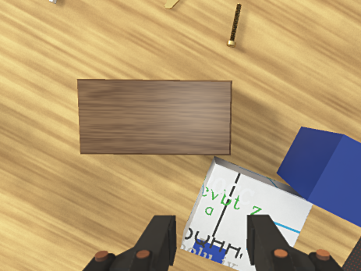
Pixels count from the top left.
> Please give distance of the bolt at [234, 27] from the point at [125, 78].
about 3.9 inches
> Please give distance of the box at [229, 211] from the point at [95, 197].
about 4.7 inches
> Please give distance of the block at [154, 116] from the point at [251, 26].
about 4.3 inches
